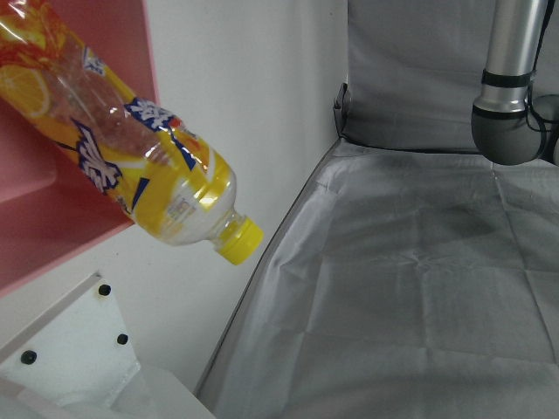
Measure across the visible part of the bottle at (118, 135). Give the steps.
Real size ≈ 5.7 cm
Edges: (85, 173), (149, 101)
Size in the image = sqrt((149 - 85)^2 + (173 - 101)^2) = 96 px
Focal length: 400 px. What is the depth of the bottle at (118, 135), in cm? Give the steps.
Depth = focal length * real size / size in the image = 400 * 5.7 / 96 = 23.8 cm
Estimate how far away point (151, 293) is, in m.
0.461
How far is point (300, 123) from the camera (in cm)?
92.5
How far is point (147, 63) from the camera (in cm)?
26.8
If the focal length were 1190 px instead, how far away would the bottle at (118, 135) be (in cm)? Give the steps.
Depth = focal length * real size / size in the image = 1190 * 5.7 / 96 = 70.7 cm
